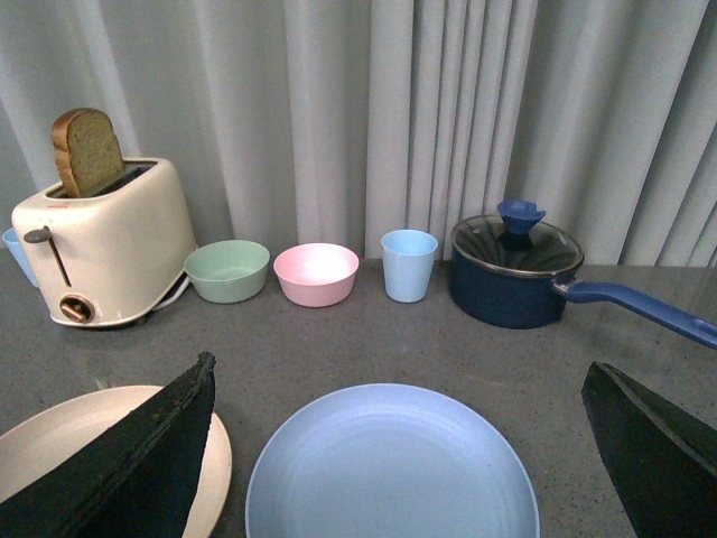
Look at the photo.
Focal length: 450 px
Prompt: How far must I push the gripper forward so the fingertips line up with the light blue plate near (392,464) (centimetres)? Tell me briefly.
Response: Close to 17.9 cm.

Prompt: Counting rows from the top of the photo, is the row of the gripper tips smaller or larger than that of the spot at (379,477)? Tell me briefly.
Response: The row number is smaller for the gripper tips.

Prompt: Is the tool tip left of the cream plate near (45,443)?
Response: No.

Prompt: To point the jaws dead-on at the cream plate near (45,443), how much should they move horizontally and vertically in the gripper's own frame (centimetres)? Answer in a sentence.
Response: To center the cream plate near (45,443) on the tool axis, the gripper moves 28.6 cm left and 25.5 cm down.

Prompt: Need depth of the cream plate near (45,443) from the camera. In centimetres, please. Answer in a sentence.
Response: The camera is 39.0 cm from the cream plate near (45,443).

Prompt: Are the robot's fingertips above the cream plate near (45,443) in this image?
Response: Yes.

